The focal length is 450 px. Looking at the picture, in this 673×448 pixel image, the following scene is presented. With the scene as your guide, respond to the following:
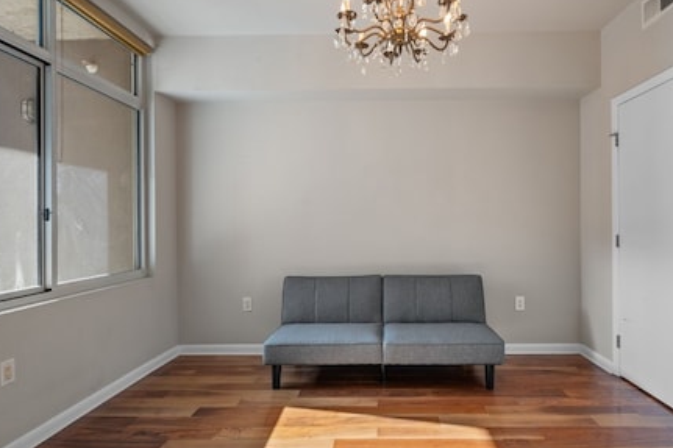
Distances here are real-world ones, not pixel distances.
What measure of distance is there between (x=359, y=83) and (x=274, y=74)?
705 millimetres

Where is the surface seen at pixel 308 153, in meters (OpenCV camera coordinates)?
(-0.23, -0.63, 4.03)

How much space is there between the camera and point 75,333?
2889mm

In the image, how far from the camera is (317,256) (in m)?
4.04

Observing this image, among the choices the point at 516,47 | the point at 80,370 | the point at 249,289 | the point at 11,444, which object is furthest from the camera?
the point at 249,289

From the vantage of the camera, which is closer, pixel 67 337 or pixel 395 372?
pixel 67 337

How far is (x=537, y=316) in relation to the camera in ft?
12.6

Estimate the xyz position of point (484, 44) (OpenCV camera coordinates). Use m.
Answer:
(1.20, -1.44, 3.50)

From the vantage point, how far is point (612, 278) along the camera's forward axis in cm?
326

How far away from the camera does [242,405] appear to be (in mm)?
3020

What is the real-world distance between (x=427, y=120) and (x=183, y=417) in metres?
2.92

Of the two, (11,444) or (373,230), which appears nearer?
(11,444)

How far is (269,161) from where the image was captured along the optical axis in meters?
4.06

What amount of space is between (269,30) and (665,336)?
142 inches

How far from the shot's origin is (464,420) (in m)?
2.63

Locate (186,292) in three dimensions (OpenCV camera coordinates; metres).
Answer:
(-1.33, 0.62, 4.18)

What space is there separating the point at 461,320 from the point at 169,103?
311 cm

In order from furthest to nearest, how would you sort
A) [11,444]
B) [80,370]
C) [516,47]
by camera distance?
1. [516,47]
2. [80,370]
3. [11,444]

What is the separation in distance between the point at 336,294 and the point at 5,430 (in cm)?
221

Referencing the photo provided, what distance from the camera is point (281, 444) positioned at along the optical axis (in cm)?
246

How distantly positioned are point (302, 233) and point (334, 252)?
0.34 m

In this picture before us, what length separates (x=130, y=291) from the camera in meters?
3.45

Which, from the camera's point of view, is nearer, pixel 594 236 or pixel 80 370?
pixel 80 370
